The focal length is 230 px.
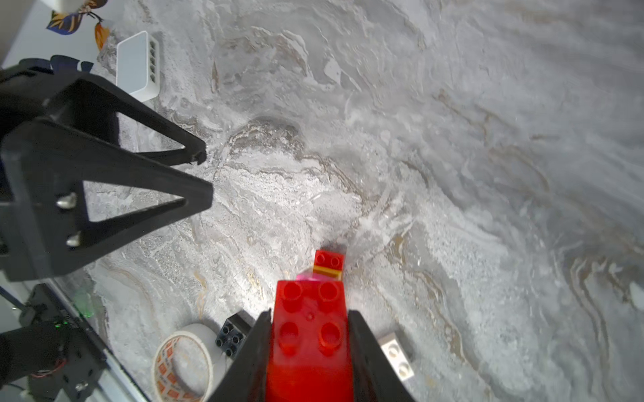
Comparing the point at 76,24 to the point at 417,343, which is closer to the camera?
the point at 417,343

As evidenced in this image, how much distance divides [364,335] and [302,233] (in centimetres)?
20.2

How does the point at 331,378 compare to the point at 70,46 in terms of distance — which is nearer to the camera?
the point at 331,378

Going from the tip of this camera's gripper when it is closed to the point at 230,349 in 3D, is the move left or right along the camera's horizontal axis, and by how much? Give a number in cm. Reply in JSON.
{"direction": "left", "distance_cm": 9.4}

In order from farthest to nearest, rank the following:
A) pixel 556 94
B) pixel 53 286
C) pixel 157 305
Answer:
1. pixel 53 286
2. pixel 157 305
3. pixel 556 94

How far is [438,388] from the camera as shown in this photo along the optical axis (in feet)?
0.719

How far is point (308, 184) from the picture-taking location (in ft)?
0.932

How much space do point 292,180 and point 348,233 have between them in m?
0.094

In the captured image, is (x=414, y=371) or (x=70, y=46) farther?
(x=70, y=46)

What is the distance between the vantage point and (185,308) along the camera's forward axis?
0.307 meters

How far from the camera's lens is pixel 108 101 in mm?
143

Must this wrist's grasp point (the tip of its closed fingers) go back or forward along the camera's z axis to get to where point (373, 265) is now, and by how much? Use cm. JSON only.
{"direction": "forward", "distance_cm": 15.5}

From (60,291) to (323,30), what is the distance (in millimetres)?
571

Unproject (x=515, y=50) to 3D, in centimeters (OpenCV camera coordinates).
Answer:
(22.0, -14.8, 24.4)

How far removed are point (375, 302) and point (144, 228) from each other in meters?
0.221

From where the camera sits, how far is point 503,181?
0.229 m

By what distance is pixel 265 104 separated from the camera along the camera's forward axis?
12.48 inches

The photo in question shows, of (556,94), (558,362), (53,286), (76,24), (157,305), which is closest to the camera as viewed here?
(558,362)

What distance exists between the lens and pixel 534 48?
239 mm

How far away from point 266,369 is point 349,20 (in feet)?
1.182

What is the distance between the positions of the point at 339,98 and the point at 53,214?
27.2 centimetres

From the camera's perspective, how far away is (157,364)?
0.928ft

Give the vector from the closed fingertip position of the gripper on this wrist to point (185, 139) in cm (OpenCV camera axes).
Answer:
(-8.8, -8.8, 6.1)

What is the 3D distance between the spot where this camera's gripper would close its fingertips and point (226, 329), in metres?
0.221

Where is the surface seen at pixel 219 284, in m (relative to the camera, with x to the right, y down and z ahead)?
(-0.122, 0.108, 0.298)

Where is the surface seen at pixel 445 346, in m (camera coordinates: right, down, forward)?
(0.132, 0.138, 0.222)

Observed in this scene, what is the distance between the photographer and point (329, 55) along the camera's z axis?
30.2cm
